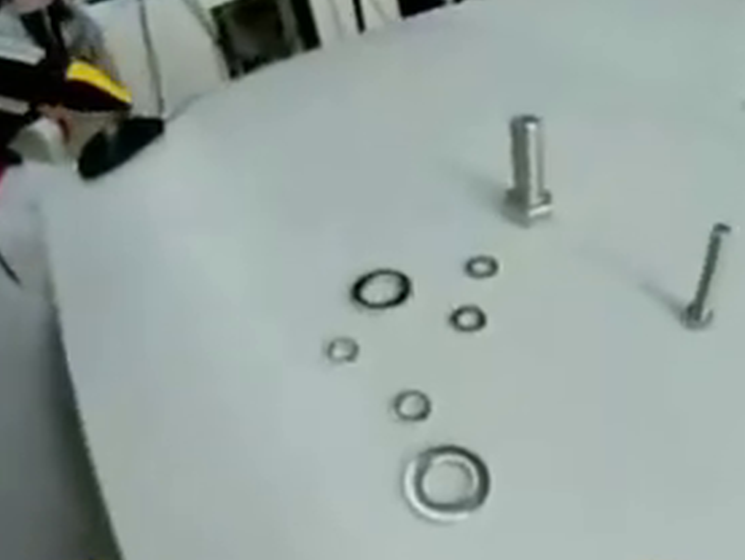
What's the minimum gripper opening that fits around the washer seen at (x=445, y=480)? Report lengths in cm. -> 3.6 centimetres
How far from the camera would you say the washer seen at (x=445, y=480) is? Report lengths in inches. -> 9.0 inches
